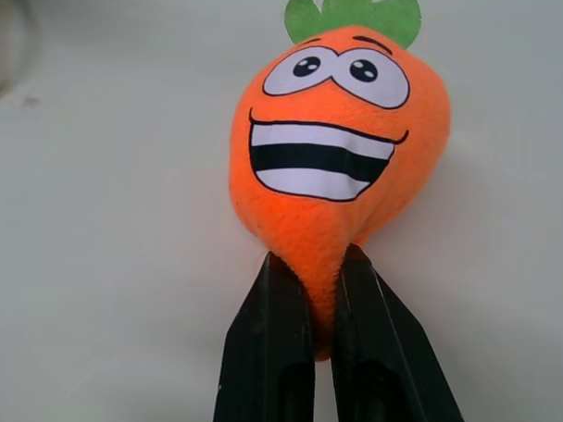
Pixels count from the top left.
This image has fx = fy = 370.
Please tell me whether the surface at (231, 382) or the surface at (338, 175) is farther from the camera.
the surface at (338, 175)
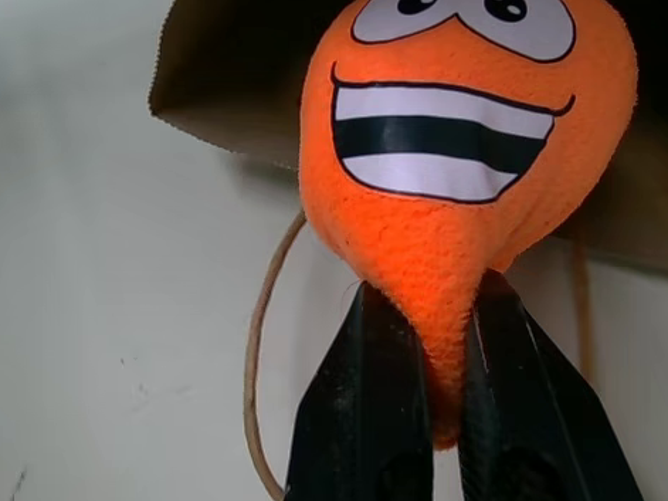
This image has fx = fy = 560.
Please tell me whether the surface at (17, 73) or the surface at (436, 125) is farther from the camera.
the surface at (17, 73)
